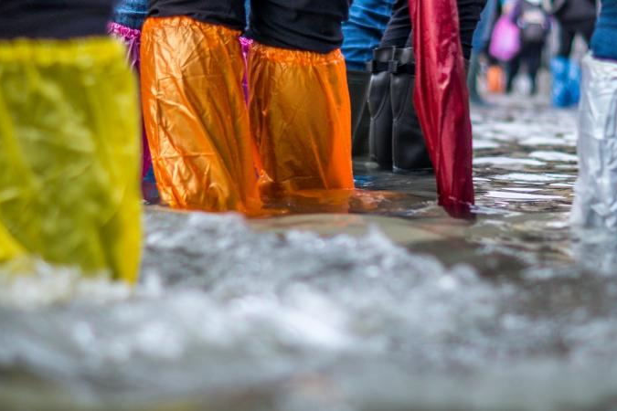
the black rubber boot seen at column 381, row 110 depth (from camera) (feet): 14
